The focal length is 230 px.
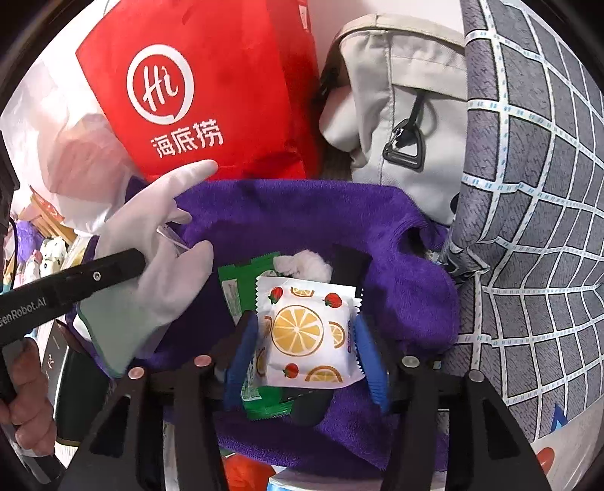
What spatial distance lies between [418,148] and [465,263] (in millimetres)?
90

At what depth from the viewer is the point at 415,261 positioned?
0.433 ft

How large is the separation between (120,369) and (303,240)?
188mm

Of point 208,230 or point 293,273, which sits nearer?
point 293,273

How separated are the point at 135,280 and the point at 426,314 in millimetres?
183

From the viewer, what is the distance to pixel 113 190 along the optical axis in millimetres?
236

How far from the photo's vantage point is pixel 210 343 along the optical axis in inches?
6.28

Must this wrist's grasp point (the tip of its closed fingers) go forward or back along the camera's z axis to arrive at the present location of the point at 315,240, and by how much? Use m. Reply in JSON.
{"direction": "forward", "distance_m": 0.062}

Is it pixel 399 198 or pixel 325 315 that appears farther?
pixel 399 198

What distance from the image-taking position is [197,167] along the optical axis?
0.164 meters

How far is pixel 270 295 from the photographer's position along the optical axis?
0.130 m

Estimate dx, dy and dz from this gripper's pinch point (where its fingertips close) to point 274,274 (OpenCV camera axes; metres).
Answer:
(-0.026, -0.023, 0.050)

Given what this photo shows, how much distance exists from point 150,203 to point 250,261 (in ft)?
0.312

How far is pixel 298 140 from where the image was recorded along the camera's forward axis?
0.182m

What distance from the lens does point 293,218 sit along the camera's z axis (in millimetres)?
205

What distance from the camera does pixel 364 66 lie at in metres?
0.123

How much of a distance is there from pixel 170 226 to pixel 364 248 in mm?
211

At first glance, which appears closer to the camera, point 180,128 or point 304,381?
point 304,381

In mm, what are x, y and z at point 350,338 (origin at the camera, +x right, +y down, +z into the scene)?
(23, 42, 114)

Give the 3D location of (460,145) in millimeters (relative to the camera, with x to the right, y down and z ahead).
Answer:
(111, -81, 126)

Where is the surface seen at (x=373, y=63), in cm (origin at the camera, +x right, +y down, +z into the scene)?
(4.8, -14.0, 12.0)

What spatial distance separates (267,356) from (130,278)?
3.94 inches

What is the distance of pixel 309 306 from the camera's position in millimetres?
120

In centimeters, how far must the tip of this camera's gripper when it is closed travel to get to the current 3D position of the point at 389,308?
5.0

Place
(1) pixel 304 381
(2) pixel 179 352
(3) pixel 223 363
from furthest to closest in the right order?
(2) pixel 179 352, (1) pixel 304 381, (3) pixel 223 363

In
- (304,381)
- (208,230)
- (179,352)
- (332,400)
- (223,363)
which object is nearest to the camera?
(223,363)

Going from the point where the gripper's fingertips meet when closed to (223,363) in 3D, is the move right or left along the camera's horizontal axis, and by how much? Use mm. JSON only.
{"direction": "left", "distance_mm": 31}
